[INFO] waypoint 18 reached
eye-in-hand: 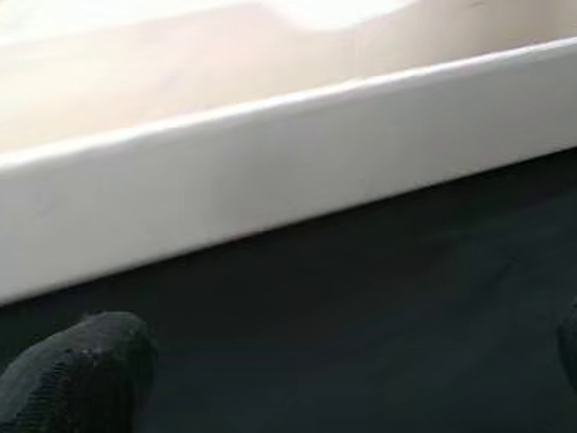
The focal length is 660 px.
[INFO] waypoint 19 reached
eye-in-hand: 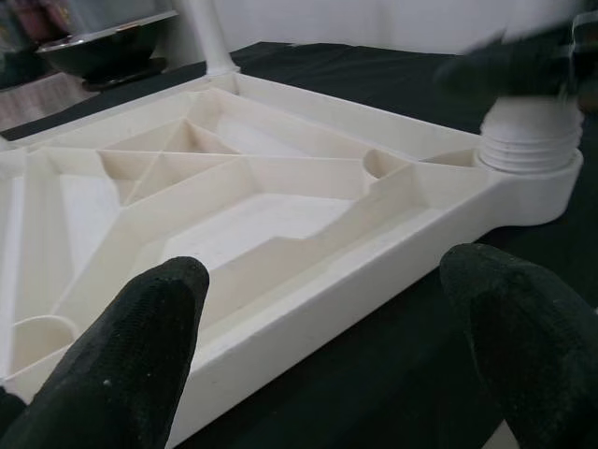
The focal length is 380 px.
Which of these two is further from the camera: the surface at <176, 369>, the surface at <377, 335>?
surface at <377, 335>
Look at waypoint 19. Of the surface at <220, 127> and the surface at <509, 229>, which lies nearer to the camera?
surface at <509, 229>
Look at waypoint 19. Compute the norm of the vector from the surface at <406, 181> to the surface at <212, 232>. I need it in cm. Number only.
13.1
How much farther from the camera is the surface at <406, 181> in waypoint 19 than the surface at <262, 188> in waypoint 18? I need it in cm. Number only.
5.3
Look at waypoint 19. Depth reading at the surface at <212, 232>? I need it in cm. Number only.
25.7
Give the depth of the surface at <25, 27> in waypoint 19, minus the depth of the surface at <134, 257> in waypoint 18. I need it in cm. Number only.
81.2
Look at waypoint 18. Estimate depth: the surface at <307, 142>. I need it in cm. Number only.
16.8
